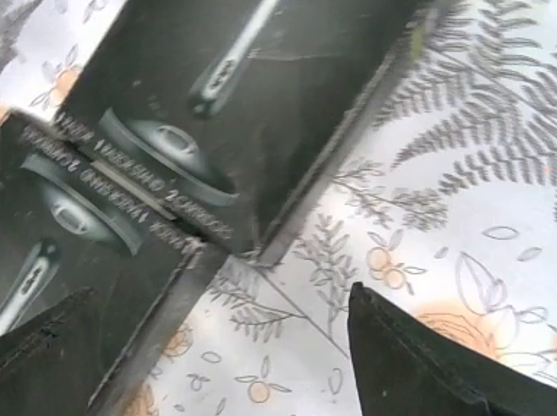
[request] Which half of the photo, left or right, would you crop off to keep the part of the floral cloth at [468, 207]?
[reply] left
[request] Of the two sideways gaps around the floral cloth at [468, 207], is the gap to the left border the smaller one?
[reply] no
